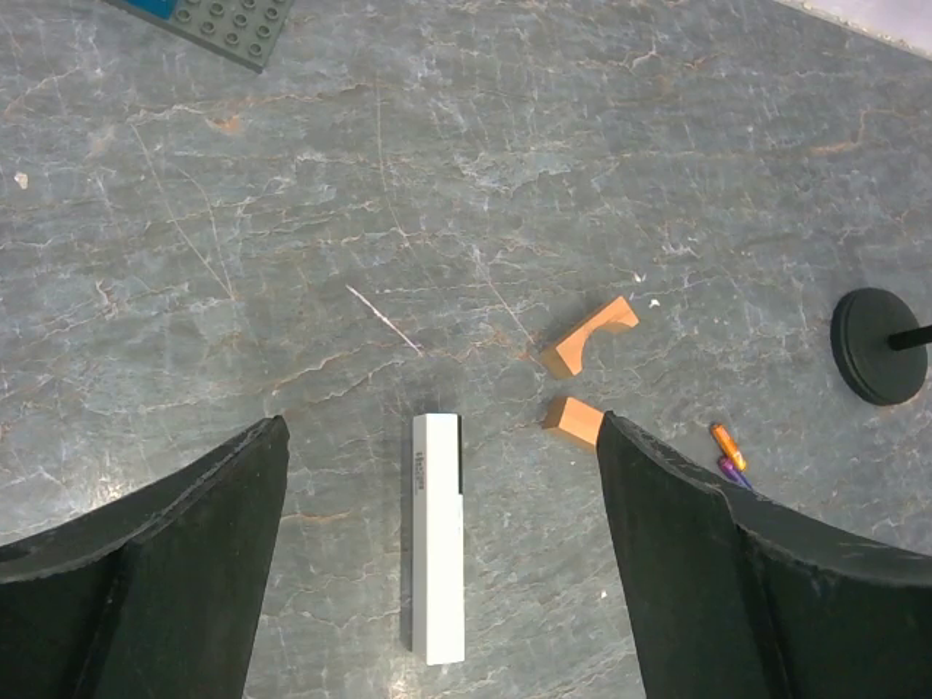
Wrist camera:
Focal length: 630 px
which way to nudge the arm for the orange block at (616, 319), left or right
Right, judging by the image.

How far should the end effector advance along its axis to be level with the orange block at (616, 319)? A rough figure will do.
24 cm ahead.

